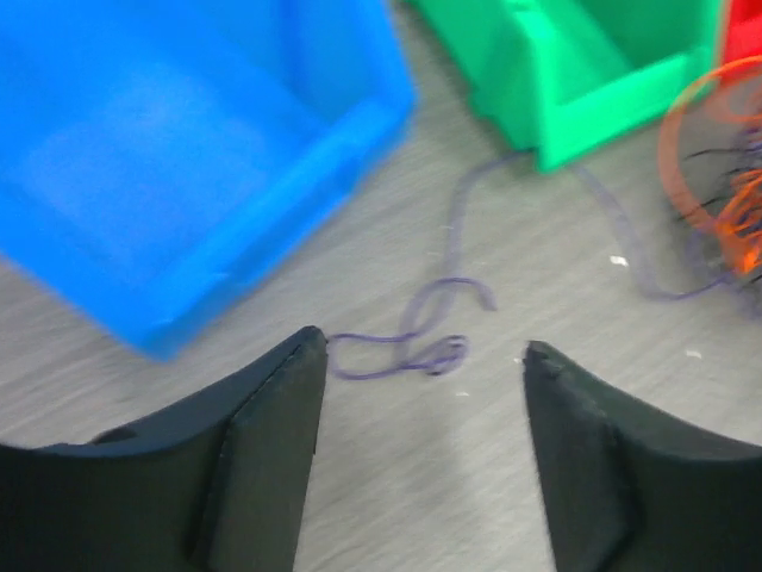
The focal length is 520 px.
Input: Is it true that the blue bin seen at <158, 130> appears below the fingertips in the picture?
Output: no
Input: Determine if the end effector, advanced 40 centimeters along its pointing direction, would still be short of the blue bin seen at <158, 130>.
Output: no
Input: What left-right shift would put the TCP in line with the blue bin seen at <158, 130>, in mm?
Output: 136 millimeters to the left
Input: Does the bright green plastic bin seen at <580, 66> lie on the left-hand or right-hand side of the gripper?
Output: right
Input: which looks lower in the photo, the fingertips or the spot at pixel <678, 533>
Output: the spot at pixel <678, 533>
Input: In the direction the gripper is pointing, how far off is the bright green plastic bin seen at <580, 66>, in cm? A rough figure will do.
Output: 23 centimeters
